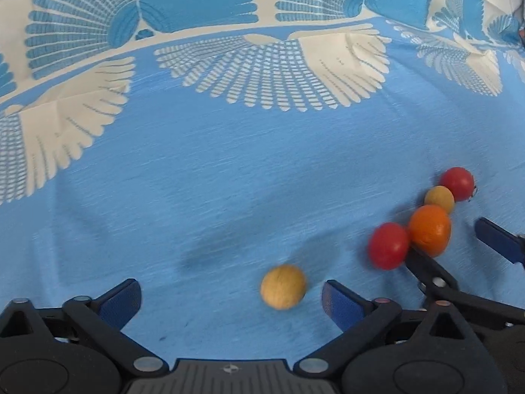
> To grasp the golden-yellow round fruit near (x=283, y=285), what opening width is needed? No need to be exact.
approximately 3 cm
